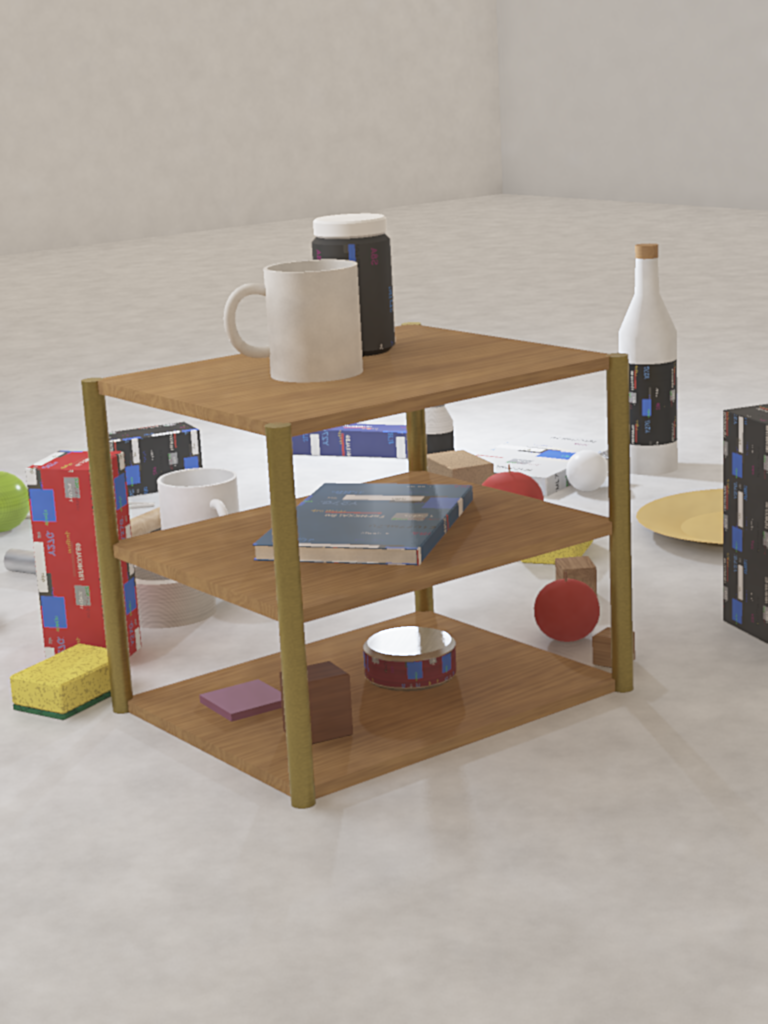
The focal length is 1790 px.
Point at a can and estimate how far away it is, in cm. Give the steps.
Position in the image: (410, 659)
Opposite edges: (364, 659), (455, 659)
Apparent span = 455 - 364 = 91 px
Physical span ≈ 8.3 cm
Distance from the camera = focal length × physical span / apparent span = 1790 × 8.3 / 91 = 163.3 cm
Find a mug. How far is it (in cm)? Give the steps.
Position in the image: (306, 320)
Opposite edges: (224, 325), (359, 318)
Apparent span = √((359 - 224)² + (325 - 318)²) = 135 px
Physical span ≈ 11.4 cm
Distance from the camera = focal length × physical span / apparent span = 1790 × 11.4 / 135 = 151.2 cm
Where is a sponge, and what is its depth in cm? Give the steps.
Position in the image: (63, 683)
Opposite edges: (13, 708), (107, 665)
Apparent span = √((107 - 13)² + (708 - 665)²) = 103 px
Physical span ≈ 9.5 cm
Distance from the camera = focal length × physical span / apparent span = 1790 × 9.5 / 103 = 165.1 cm
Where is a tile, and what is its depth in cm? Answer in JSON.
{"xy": [243, 700], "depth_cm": 160.1}
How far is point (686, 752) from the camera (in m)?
1.486
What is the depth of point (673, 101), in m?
5.653
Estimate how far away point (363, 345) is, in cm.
159.8
